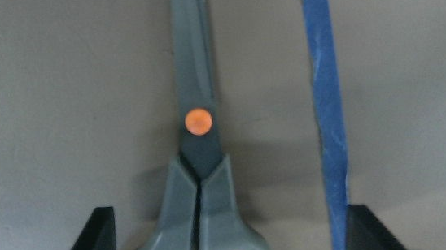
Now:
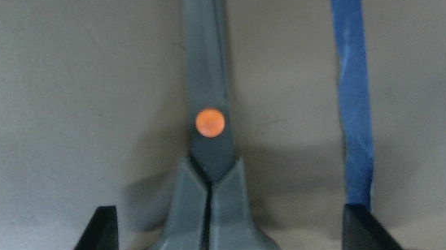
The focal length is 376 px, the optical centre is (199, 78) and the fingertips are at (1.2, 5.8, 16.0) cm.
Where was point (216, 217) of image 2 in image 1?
[205, 211]
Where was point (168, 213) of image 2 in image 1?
[161, 209]
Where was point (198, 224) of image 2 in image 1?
[189, 218]
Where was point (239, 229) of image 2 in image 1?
[228, 222]
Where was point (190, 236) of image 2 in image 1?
[182, 231]
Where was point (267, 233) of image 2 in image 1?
[253, 225]
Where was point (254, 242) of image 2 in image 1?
[241, 234]
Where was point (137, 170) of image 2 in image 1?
[131, 169]
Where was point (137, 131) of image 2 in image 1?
[131, 131]
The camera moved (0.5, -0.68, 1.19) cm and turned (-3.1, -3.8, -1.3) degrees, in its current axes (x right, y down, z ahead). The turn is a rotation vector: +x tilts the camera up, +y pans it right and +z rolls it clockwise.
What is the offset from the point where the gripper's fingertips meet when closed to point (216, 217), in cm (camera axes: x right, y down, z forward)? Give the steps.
Same point in image 1: (205, 211)
Lens distortion: small
With the camera's turn undone = (205, 211) rotated by (3.1, 3.8, 1.3) degrees = (227, 189)
Disparity in y = 189 - 217 = -28 px
Pixels from centre = 189 - 78 = 111 px
Depth = (focal length * move down - pixels from centre * move ahead) / disparity = (376 * (-0.68) - 111 * 1.19) / (-28) = (-255.68 - 132.09) / (-28) = -387.77 / (-28) = 13.8 cm
Right of the camera = (x - centre x) * depth / focal length = (216 - 199) * 13.8 / 376 = 0.6 cm
Down from the camera = (y - centre y) * depth / focal length = (217 - 78) * 13.8 / 376 = 5.1 cm
Offset = (right, down, depth) - fingertips = (0.6, 5.1, 13.8) - (1.2, 5.8, 16.0) = (-0.6, -0.7, -2.2) cm
Between the fingers? yes
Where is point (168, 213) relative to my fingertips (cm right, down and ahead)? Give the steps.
Same point in image 1: (161, 209)
Lens distortion: small
With the camera's turn undone = (161, 209) rotated by (3.1, 3.8, 1.3) degrees = (184, 185)
Disparity in y = 185 - 213 = -28 px
Pixels from centre = 185 - 78 = 107 px
Depth = (focal length * move down - pixels from centre * move ahead) / disparity = (376 * (-0.68) - 107 * 1.19) / (-28) = (-255.68 - 127.33) / (-28) = -383.01 / (-28) = 13.7 cm
Right of the camera = (x - centre x) * depth / focal length = (168 - 199) * 13.7 / 376 = -1.1 cm
Down from the camera = (y - centre y) * depth / focal length = (213 - 78) * 13.7 / 376 = 4.9 cm
Offset = (right, down, depth) - fingertips = (-1.1, 4.9, 13.7) - (1.2, 5.8, 16.0) = (-2.3, -0.9, -2.3) cm
Between the fingers? maybe
